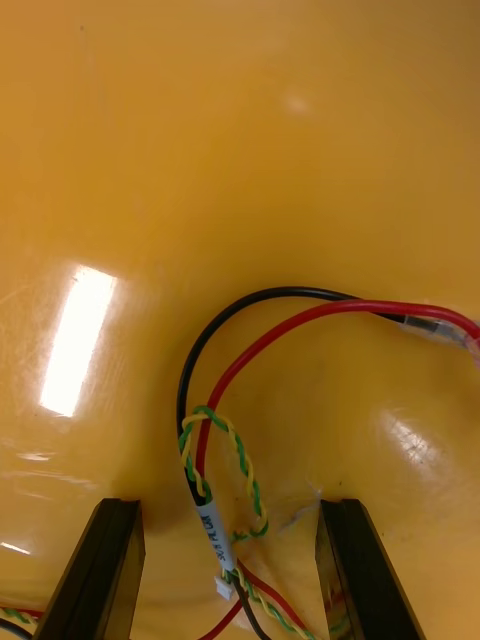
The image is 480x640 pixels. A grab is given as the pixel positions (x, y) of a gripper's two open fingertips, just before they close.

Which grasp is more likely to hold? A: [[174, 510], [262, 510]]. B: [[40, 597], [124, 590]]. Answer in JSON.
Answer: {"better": "A", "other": "misses"}

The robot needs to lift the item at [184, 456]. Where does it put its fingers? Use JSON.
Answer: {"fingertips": [[167, 523], [273, 510]]}

